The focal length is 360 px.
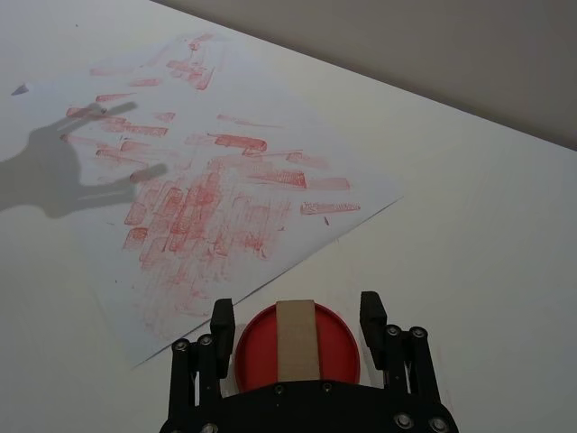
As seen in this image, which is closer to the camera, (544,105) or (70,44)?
(544,105)

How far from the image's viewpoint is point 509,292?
0.720 feet

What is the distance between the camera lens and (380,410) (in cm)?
10.2

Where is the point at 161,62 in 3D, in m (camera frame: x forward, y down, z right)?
(0.355, -0.155, -0.125)

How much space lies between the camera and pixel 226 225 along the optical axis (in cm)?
24.5

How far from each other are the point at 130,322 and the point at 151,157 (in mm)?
133

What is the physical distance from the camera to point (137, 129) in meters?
0.298

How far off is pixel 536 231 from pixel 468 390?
0.129 meters

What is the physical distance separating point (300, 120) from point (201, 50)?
0.478 ft

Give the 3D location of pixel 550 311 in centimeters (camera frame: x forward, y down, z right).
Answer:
(21.2, 5.7, 16.0)

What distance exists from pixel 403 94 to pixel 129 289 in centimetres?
28.4

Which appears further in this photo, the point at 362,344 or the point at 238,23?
the point at 238,23

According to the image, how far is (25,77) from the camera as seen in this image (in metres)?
0.337

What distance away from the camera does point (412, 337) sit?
0.480 ft

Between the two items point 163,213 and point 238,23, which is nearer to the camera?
point 163,213

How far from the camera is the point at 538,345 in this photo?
201 mm

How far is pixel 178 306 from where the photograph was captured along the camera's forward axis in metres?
0.211
